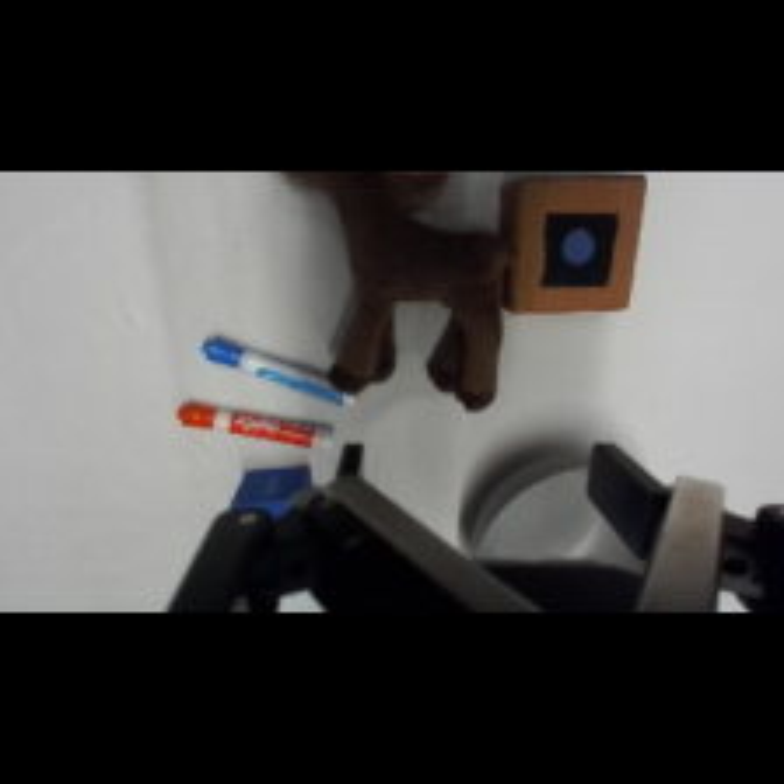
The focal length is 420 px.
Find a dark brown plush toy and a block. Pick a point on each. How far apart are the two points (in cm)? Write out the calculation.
Dark brown plush toy: at (397, 257), depth ~ 26.8 cm
Block: at (575, 239), depth ~ 28.8 cm
Gap across the image ~ 12.3 cm
Depth gap = 28.8 - 26.8 = 2.0 cm
Distance = sqrt(gap across the image**2 + depth gap**2) = sqrt(12.3**2 + 2.0**2) = 12.5 cm
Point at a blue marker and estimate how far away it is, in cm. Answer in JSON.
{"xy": [222, 351], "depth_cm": 32.0}
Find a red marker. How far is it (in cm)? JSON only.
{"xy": [201, 418], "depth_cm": 33.5}
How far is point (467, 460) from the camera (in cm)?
37.9
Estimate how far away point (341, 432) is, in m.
0.361
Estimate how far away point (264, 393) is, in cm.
34.5
